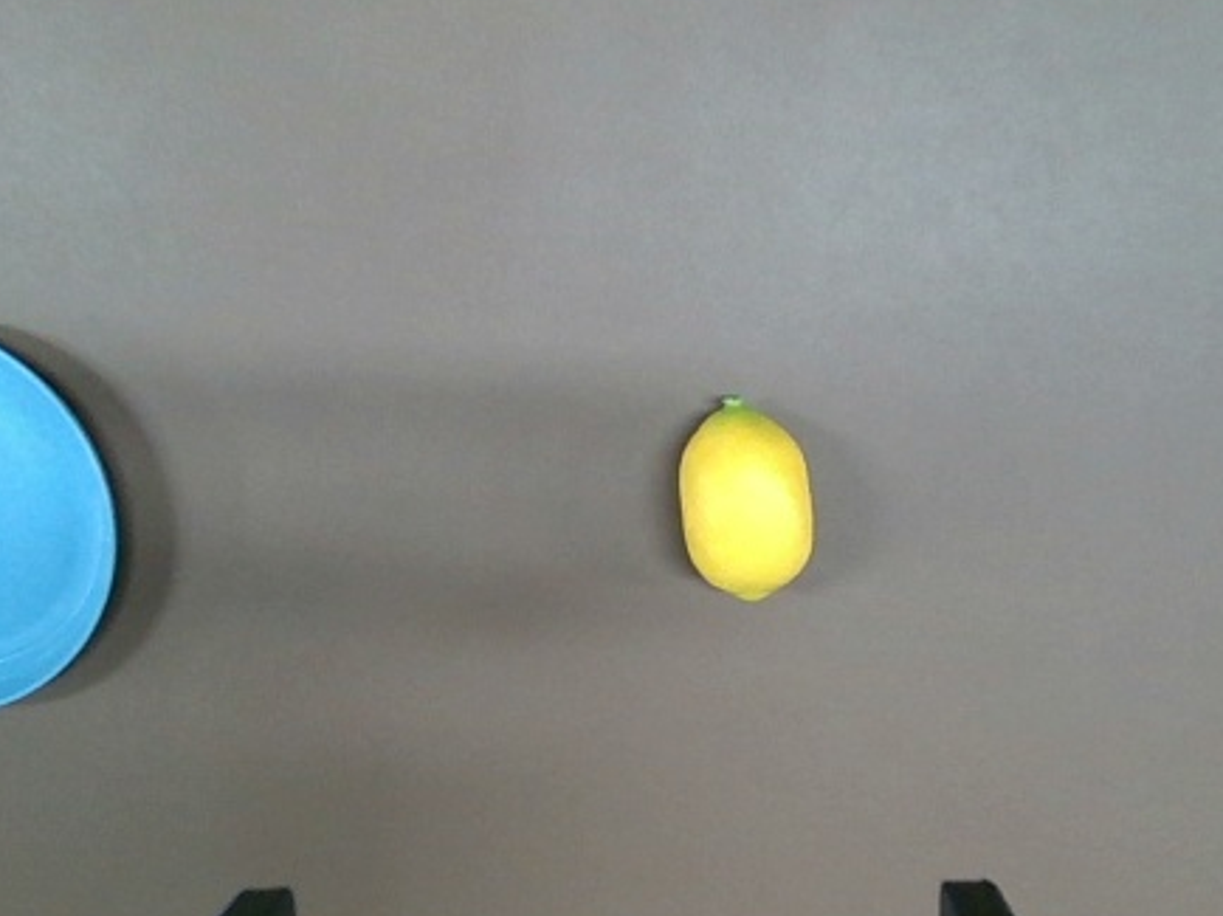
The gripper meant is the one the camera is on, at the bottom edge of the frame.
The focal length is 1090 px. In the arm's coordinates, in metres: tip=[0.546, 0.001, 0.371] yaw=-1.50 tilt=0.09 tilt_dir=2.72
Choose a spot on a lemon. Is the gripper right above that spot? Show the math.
Lemon: pixel (748, 494)
Spot straight below the gripper: (693, 494)
Gap right in the image ≈ 0.024 m
Gap up in the image ≈ 0.001 m
Image right, in the arm's axes = (cos(yaw), sin(yaw)) = (cos(-1.50), sin(-1.50)) = (0.071, -0.997)
Image up, in the arm's axes = (-sin(yaw), cos(yaw)) = (0.997, 0.071)
Move = gap right · image right + gap up · image up = 0.024 · (0.071, -0.997) + 0.001 · (0.997, 0.071) = (0.003, -0.024) m
New position = tip + move = (0.546, 0.001) + (0.003, -0.024) = (0.549, -0.023) m
Length of the move = √(0.003² + (-0.024)²) = 0.024 m
Lined up (within 0.02 m)? 0.024 ≥ 0.02, so no
